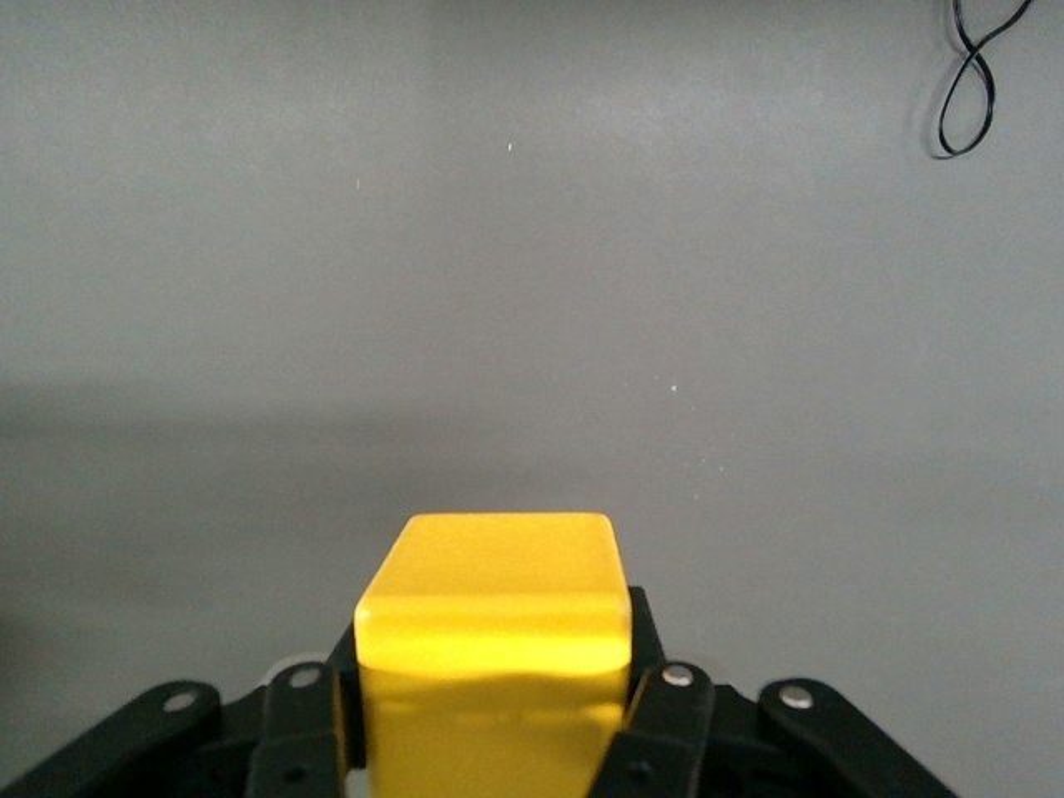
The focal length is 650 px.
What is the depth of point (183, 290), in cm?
52.5
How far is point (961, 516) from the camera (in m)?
0.574
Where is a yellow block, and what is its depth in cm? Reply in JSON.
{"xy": [492, 619], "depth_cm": 10.8}
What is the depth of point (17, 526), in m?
0.583
